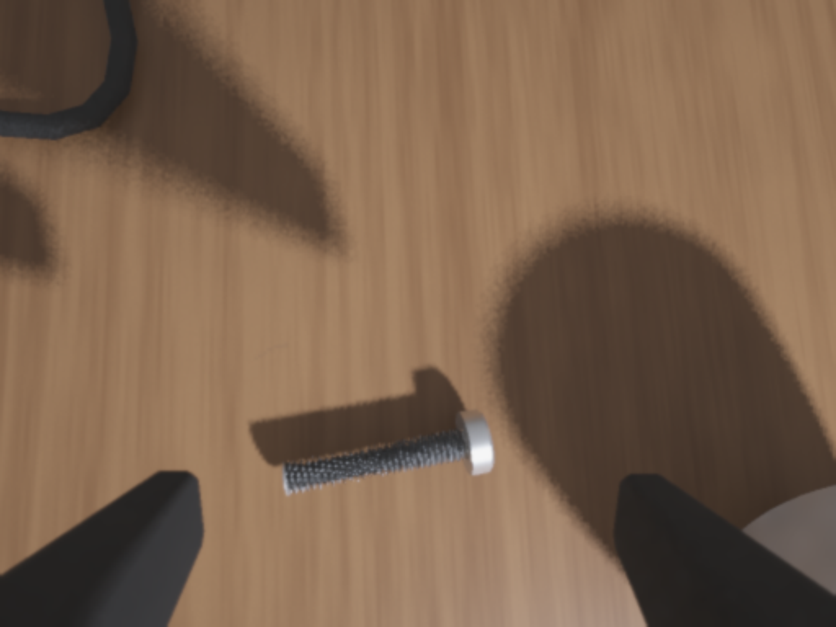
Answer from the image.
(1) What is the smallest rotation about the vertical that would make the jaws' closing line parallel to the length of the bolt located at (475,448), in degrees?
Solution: 11°
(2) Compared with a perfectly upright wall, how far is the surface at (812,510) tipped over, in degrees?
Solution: 11°
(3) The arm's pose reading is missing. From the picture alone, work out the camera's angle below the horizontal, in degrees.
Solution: 78°
